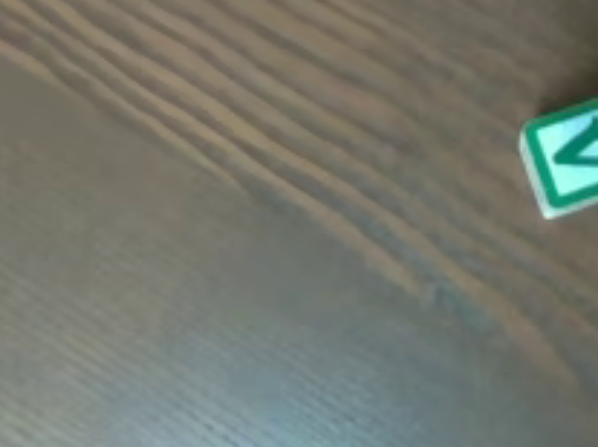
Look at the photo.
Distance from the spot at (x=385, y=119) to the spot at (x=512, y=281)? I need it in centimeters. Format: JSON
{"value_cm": 7.4}
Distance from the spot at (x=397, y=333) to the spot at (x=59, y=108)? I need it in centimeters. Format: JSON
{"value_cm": 15.0}
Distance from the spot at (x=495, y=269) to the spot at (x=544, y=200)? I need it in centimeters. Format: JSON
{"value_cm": 3.7}
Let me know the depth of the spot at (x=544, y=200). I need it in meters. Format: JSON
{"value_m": 0.301}
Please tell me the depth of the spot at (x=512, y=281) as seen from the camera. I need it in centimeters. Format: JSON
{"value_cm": 32.6}
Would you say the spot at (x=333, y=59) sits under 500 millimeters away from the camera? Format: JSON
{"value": true}
